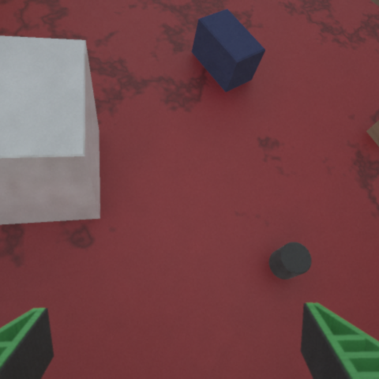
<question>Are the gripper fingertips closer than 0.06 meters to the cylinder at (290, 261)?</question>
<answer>no</answer>
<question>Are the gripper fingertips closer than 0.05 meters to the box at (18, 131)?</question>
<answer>no</answer>
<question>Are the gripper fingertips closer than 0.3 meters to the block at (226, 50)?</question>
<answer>yes</answer>
